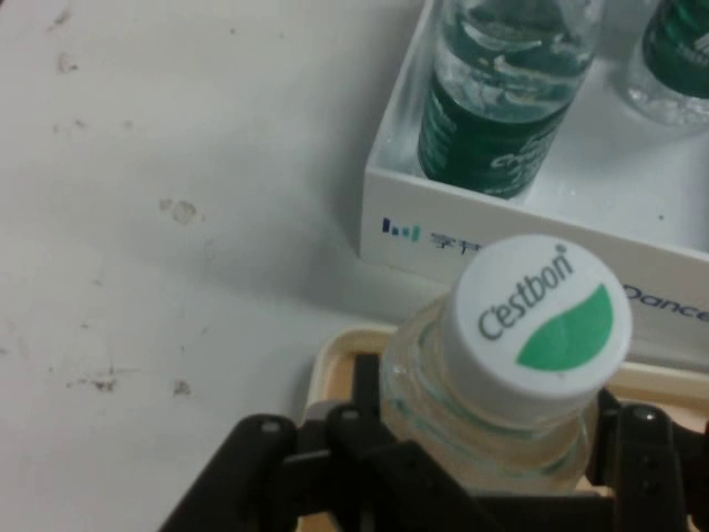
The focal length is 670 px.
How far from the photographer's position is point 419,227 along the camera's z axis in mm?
301

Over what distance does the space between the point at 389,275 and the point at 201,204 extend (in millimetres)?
109

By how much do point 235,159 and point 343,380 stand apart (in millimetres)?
142

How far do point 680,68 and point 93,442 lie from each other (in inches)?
13.26

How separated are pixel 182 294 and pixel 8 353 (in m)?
0.085

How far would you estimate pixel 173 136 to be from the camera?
381 millimetres

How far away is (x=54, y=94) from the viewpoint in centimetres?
39.3

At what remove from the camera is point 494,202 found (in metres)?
0.271

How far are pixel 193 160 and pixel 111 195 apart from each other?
0.156ft

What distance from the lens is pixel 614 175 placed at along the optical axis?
36.8 centimetres

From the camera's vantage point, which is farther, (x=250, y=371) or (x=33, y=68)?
(x=33, y=68)

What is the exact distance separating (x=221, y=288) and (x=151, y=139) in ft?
0.340

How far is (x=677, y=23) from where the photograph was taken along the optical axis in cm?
32.9

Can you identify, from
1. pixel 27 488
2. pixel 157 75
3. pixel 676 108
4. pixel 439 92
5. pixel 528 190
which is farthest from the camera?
pixel 157 75

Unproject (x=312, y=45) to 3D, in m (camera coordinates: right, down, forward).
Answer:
(-0.026, -0.134, 0.411)

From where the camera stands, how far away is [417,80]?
12.37 inches

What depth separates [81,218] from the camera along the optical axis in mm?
357

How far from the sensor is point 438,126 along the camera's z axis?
0.947 feet

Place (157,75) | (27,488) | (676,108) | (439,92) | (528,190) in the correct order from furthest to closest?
(157,75), (676,108), (528,190), (27,488), (439,92)

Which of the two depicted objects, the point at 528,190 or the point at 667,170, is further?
the point at 667,170

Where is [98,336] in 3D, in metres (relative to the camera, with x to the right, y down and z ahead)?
(-0.125, 0.035, 0.328)

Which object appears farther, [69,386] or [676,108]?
[676,108]

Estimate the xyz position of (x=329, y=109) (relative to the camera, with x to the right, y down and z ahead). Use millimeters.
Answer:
(-15, -91, 390)
